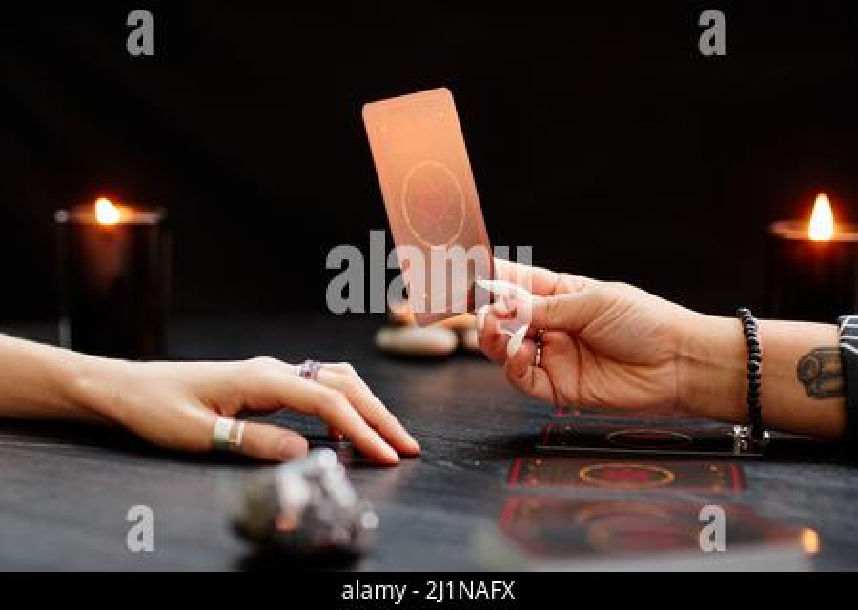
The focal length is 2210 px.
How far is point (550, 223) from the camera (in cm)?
150.1
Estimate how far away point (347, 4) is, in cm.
147.1
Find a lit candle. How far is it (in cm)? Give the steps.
Pixel: (113, 279)
Edge pixels: (105, 199), (121, 357)
Size in pixels = √((121 - 105)² + (357 - 199)²) = 159 px
Physical size ≈ 9.0 cm
Depth = focal length · physical size / size in pixels = 2210 · 9.0 / 159 = 125.1 cm
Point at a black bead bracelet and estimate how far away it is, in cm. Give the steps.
Pixel: (754, 374)
Edge pixels: (746, 307), (759, 441)
Size in pixels = √((759 - 746)² + (441 - 307)²) = 135 px
Physical size ≈ 6.6 cm
Depth = focal length · physical size / size in pixels = 2210 · 6.6 / 135 = 108.0 cm
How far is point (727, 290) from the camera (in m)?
1.490
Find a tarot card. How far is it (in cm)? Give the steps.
Pixel: (639, 538)
Edge pixels: (479, 534), (815, 542)
Size in pixels = √((815 - 479)² + (542 - 534)²) = 336 px
Physical size ≈ 14.0 cm
Depth = focal length · physical size / size in pixels = 2210 · 14.0 / 336 = 92.1 cm
